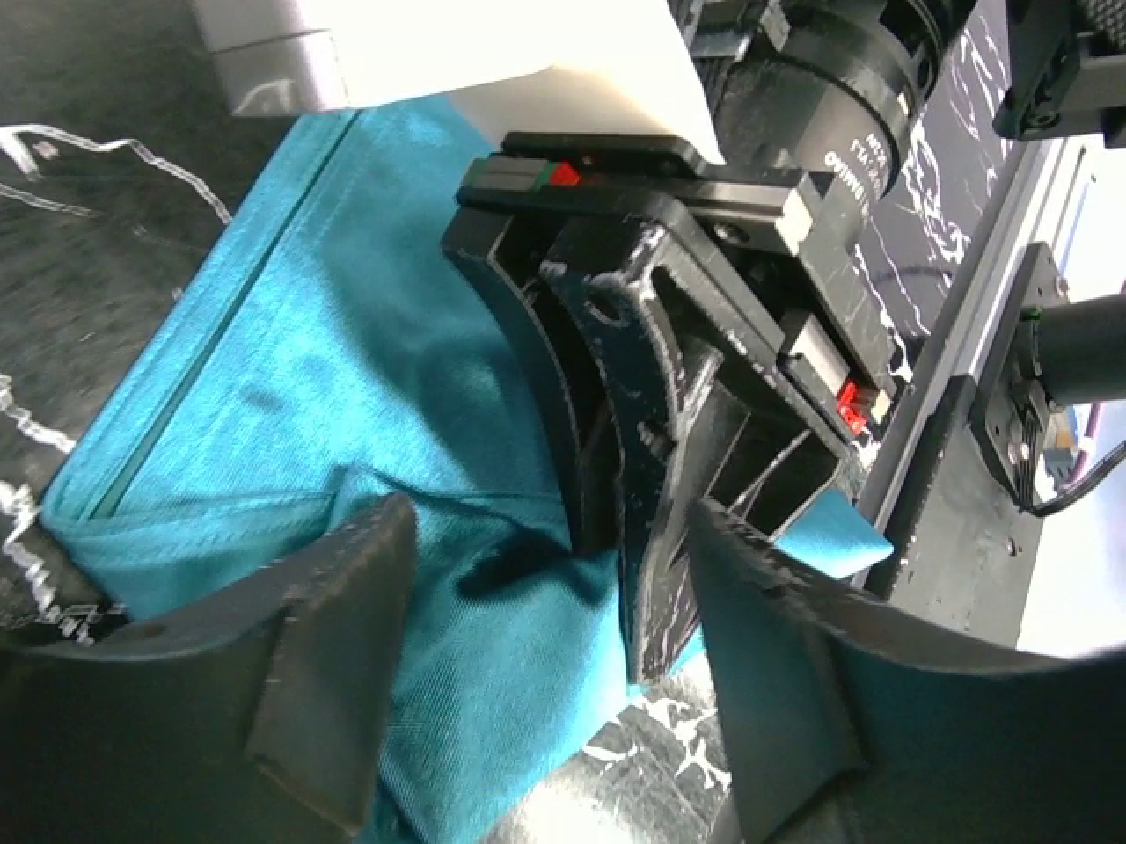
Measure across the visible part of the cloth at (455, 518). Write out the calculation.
Actual size ~ 13.6 cm
Endpoints: (200, 273), (626, 683)
Size in pixels = sqrt((626 - 200)**2 + (683 - 273)**2) = 591 px
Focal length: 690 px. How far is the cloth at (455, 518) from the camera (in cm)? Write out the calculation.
Depth = focal length * actual size / size in pixels = 690 * 13.6 / 591 = 15.9 cm
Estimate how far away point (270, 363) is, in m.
0.152
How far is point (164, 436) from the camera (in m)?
0.137
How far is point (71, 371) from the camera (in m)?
0.129
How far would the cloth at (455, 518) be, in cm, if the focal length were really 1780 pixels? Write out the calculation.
Depth = focal length * actual size / size in pixels = 1780 * 13.6 / 591 = 41.0 cm
